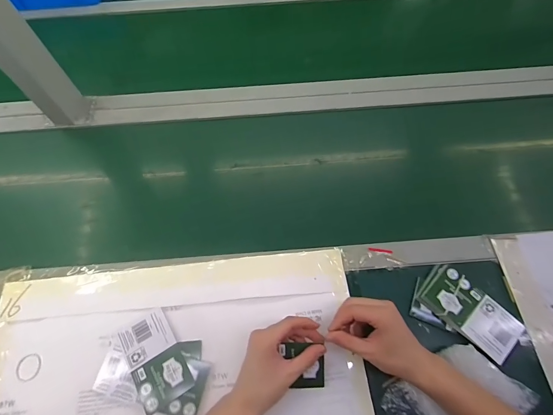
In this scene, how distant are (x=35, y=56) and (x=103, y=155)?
38.3 cm

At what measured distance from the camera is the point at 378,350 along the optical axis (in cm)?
38.5

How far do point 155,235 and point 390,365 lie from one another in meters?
0.866

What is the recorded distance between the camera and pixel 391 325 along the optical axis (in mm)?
383

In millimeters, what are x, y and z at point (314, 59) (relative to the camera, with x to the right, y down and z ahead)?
(85, -331, 689)

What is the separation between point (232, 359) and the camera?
44.7 centimetres

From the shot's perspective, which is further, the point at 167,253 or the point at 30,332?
the point at 167,253

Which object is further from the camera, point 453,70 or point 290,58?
point 453,70

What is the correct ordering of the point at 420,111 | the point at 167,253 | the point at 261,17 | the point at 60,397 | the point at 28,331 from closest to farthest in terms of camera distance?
the point at 60,397
the point at 28,331
the point at 261,17
the point at 167,253
the point at 420,111

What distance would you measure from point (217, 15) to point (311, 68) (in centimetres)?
23.5

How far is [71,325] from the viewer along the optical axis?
0.469 m

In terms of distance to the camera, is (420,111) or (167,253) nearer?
(167,253)

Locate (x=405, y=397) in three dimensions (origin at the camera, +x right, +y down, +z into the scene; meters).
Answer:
(0.173, 0.253, 0.412)

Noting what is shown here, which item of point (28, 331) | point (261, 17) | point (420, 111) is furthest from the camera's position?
point (420, 111)

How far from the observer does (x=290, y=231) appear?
846mm

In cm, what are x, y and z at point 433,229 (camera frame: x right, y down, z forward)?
(101.8, 14.1, 199.9)

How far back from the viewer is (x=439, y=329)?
0.456m

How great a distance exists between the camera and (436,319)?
46.0 centimetres

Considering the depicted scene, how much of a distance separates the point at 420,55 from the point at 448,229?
1.240 meters

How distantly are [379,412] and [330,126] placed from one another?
1.499m

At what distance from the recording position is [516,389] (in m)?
0.392

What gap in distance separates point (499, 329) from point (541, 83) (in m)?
0.651

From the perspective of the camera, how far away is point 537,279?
484mm
